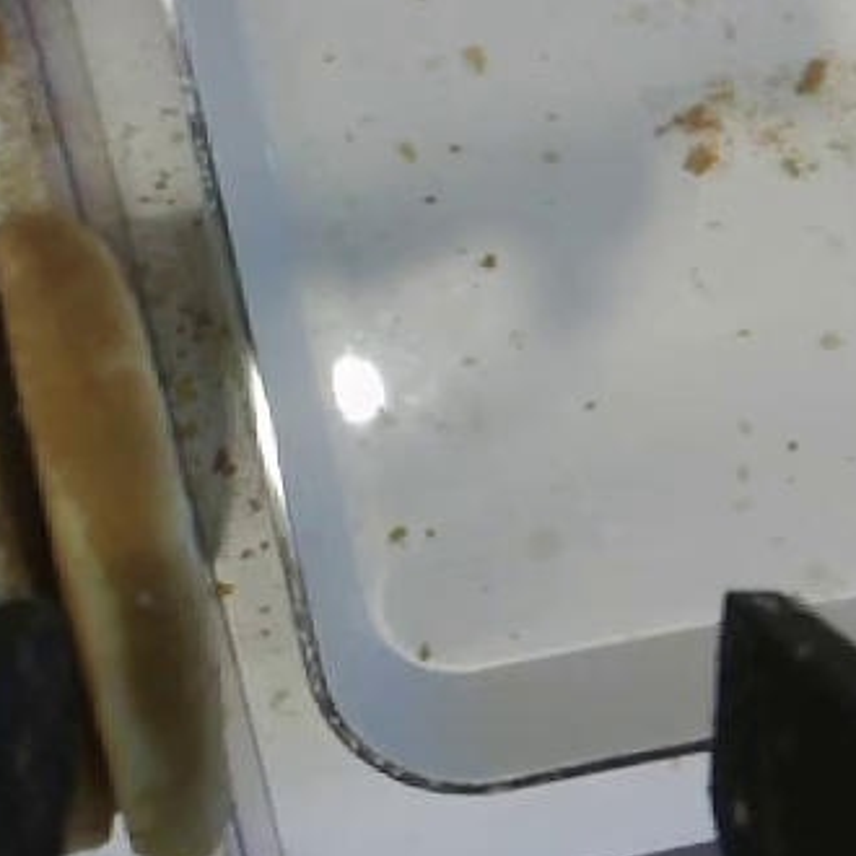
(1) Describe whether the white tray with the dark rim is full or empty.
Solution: The white tray is empty apart from some scattered crumbs.
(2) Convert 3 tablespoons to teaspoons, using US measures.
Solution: 9 teaspoons
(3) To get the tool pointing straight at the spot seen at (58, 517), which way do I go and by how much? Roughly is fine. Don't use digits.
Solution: left four centimetres, up one centimetre
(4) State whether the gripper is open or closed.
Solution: It is open.
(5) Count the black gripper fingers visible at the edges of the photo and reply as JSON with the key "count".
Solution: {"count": 2}
